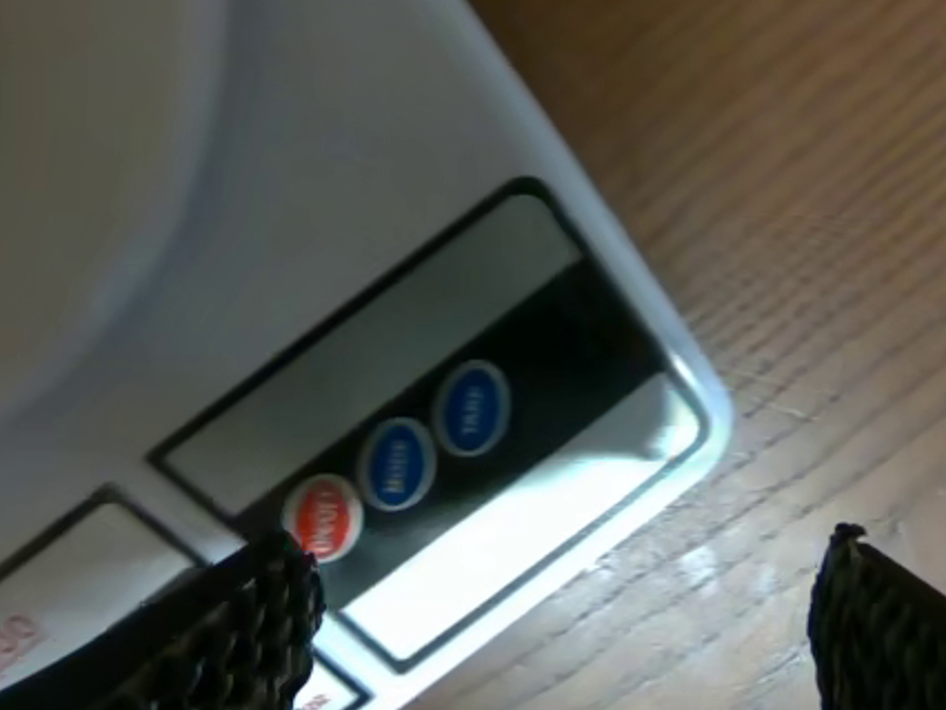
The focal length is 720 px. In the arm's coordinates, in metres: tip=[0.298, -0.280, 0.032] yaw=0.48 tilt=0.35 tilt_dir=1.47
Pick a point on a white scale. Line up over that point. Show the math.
White scale: pixel (216, 274)
Where the gripper would land: (541, 513)
Error right in the image ≈ -0.045 m
Error up in the image ≈ 0.040 m
Image right, in the arm's axes = (cos(yaw), sin(yaw)) = (cos(0.48), sin(0.48)) = (0.887, 0.462)
Image up, in the arm's axes = (-sin(yaw), cos(yaw)) = (-0.462, 0.887)
Move = error right · image right + error up · image up = -0.045 · (0.887, 0.462) + 0.040 · (-0.462, 0.887) = (-0.058, 0.015) m
Target = tip + move = (0.298, -0.280) + (-0.058, 0.015) = (0.240, -0.265) m
Length of the move = √((-0.058)² + 0.015²) = 0.060 m
Lined up to begin with (within 0.02 m)? 0.060 ≥ 0.02, so no
